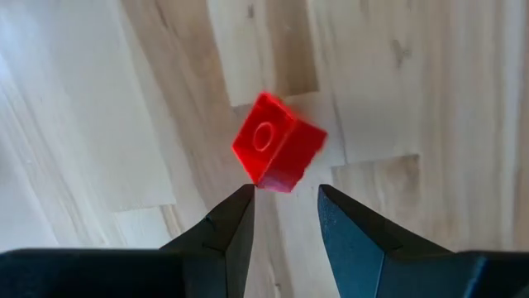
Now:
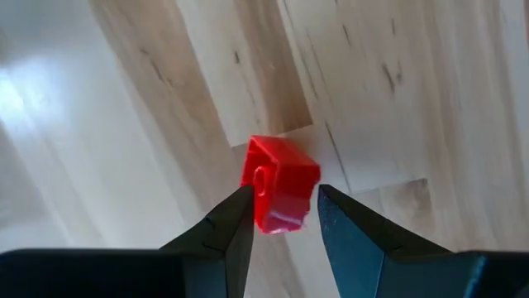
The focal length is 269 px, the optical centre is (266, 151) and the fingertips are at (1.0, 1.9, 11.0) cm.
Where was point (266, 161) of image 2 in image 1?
[274, 116]
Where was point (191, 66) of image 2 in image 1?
[200, 16]
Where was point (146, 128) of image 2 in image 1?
[142, 79]
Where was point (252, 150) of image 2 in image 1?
[258, 107]
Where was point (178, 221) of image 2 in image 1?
[165, 183]
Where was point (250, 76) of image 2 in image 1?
[261, 33]
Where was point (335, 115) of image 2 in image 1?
[342, 85]
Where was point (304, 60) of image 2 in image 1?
[319, 24]
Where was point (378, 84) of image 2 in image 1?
[387, 57]
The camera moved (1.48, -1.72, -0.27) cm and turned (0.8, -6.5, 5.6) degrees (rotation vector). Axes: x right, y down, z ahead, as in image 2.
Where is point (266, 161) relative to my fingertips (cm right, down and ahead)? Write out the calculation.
Match in image 1: (274, 116)
Lens distortion: small
With the camera's turn undone = (274, 116) rotated by (-0.8, 6.5, -5.6) degrees = (301, 117)
Disparity in y = 117 - 161 = -44 px
Pixels from centre = 117 - 151 = -34 px
Depth = (focal length * move down - pixels from centre * move ahead) / disparity = (269 * (-1.72) - (-34) * (-0.27)) / (-44) = (-462.68 - 9.18) / (-44) = -471.86 / (-44) = 10.7 cm
Right of the camera = (x - centre x) * depth / focal length = (266 - 266) * 10.7 / 269 = 0.0 cm
Down from the camera = (y - centre y) * depth / focal length = (161 - 151) * 10.7 / 269 = 0.4 cm
From the fingertips = (right, down, depth) - fingertips = (0.0, 0.4, 10.7) - (1.0, 1.9, 11.0) = (-1.0, -1.5, -0.3) cm
Would closing now pinch that exact spot? maybe
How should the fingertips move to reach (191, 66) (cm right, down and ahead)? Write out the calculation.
Match in image 1: (200, 16)
Lens distortion: small
With the camera's turn undone = (200, 16) rotated by (-0.8, 6.5, -5.6) degrees = (220, 29)
Disparity in y = 29 - 66 = -37 px
Pixels from centre = 29 - 151 = -122 px
Depth = (focal length * move down - pixels from centre * move ahead) / disparity = (269 * (-1.72) - (-122) * (-0.27)) / (-37) = (-462.68 - 32.94) / (-37) = -495.62 / (-37) = 13.4 cm
Right of the camera = (x - centre x) * depth / focal length = (191 - 266) * 13.4 / 269 = -3.7 cm
Down from the camera = (y - centre y) * depth / focal length = (66 - 151) * 13.4 / 269 = -4.2 cm
From the fingertips = (right, down, depth) - fingertips = (-3.7, -4.2, 13.4) - (1.0, 1.9, 11.0) = (-4.7, -6.1, 2.4) cm
Would closing now pinch that exact spot? no
